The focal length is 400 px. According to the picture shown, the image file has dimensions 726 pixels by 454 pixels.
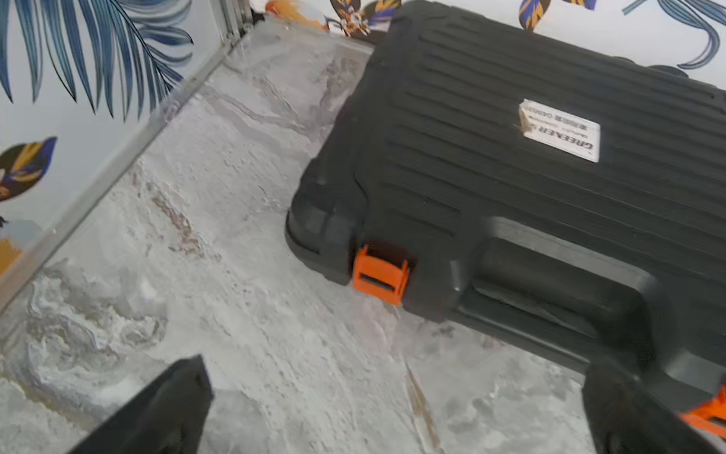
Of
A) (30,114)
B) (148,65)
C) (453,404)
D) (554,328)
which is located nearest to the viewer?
(554,328)

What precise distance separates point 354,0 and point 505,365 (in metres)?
0.38

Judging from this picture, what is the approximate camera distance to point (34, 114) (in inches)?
12.47

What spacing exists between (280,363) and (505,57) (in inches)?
11.75

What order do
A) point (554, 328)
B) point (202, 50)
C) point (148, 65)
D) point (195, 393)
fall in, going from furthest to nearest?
point (202, 50), point (148, 65), point (554, 328), point (195, 393)

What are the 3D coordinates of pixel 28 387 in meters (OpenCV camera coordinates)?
(-0.212, 0.093, 0.293)

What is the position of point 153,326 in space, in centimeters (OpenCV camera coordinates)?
(-14.4, 6.2, 30.6)

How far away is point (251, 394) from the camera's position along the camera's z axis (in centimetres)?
28.5

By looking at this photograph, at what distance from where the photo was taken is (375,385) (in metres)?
0.29

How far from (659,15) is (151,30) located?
0.49m

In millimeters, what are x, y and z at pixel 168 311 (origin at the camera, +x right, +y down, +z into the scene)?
(-137, 53, 310)

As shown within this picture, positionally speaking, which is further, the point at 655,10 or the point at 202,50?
the point at 202,50

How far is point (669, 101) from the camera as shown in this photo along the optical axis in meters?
0.32

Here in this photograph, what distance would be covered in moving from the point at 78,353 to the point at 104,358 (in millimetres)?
19

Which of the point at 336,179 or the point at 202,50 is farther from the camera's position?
the point at 202,50

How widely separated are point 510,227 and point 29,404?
32.2 cm

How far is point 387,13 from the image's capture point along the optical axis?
43.2 cm

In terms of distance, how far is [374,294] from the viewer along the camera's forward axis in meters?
0.29

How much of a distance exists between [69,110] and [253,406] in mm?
268

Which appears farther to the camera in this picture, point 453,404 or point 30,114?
point 30,114

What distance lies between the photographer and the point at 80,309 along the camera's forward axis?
1.032 ft

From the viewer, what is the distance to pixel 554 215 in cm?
26.2

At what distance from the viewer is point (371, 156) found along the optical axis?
0.28 metres
